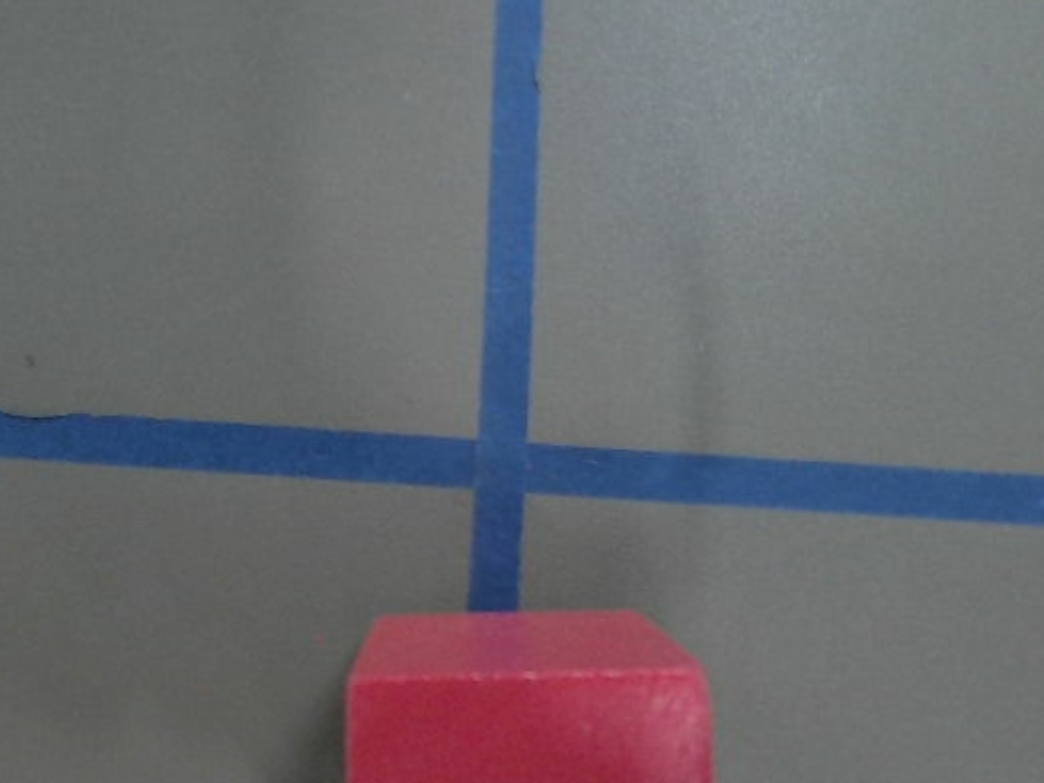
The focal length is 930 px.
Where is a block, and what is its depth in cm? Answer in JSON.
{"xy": [529, 736], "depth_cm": 12.6}
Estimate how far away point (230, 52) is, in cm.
19.7
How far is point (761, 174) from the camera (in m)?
0.193
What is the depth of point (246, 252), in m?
0.192
